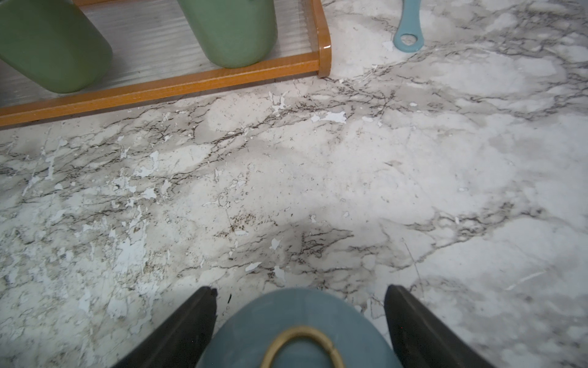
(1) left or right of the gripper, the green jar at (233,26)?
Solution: left
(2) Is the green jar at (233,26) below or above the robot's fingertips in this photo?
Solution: above
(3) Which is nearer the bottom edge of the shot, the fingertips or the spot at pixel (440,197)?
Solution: the fingertips
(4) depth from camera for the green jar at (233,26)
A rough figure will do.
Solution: 16 cm
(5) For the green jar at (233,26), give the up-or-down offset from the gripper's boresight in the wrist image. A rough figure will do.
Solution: 12 cm up
